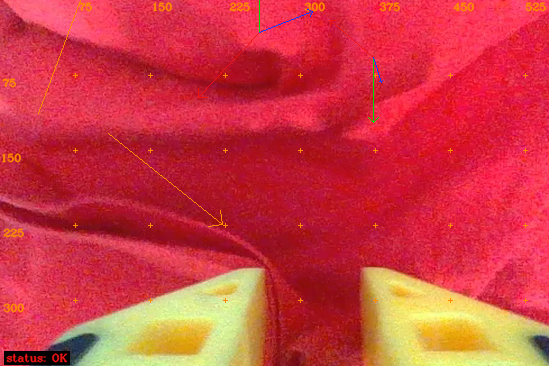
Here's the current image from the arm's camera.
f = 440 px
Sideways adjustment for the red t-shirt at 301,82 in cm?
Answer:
left: 0.3 centimeters
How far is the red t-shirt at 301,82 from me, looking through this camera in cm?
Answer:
12.7 centimeters
